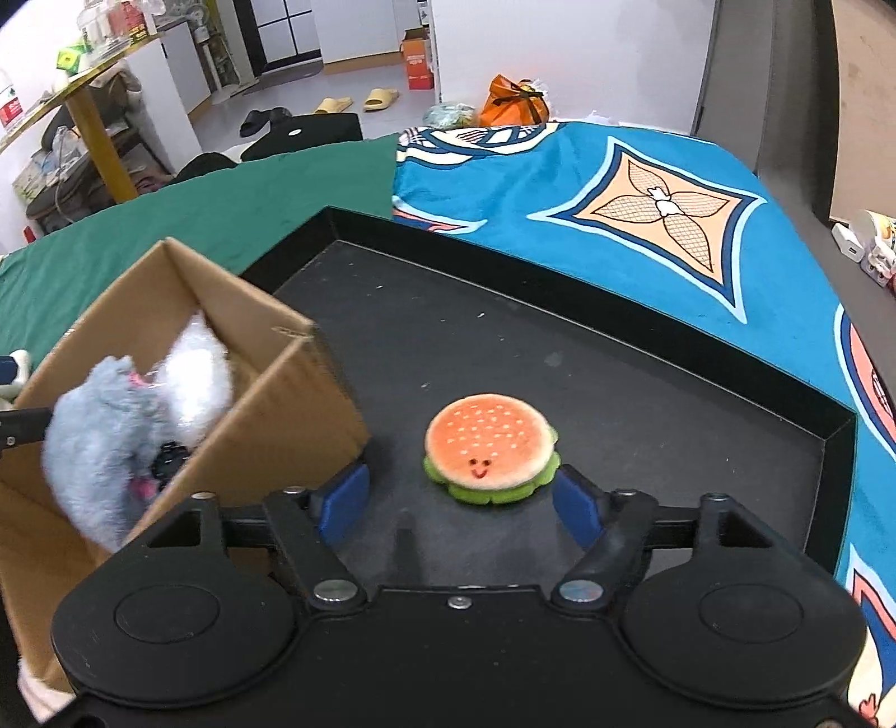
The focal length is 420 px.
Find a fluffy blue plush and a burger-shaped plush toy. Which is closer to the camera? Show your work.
Fluffy blue plush: at (107, 430), depth ≈ 14.3 cm
Burger-shaped plush toy: at (490, 446), depth ≈ 18.2 cm
Depths: 14.3 < 18.2
Closer to the camera: fluffy blue plush
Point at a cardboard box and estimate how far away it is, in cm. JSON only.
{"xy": [294, 428], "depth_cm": 14.8}
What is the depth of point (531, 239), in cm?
30.9
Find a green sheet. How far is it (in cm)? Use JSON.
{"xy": [238, 213], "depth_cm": 38.3}
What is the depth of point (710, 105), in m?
1.024
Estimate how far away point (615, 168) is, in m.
0.359
